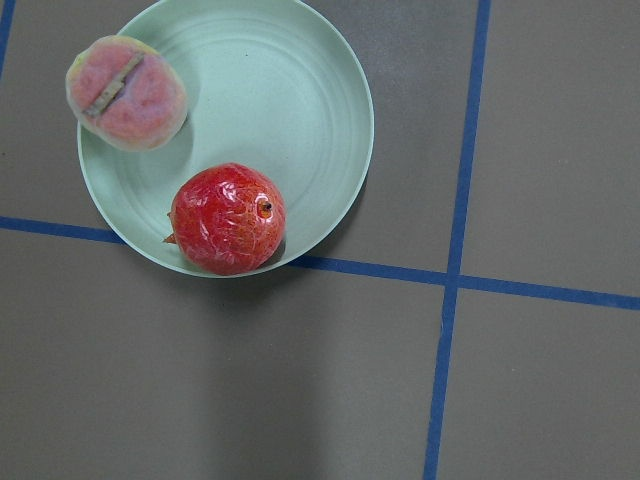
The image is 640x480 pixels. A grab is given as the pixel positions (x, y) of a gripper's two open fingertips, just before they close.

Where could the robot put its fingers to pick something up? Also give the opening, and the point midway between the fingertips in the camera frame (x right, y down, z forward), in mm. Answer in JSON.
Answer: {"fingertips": [[96, 147], [173, 54]], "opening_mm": 90, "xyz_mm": [-137, -102, 341]}

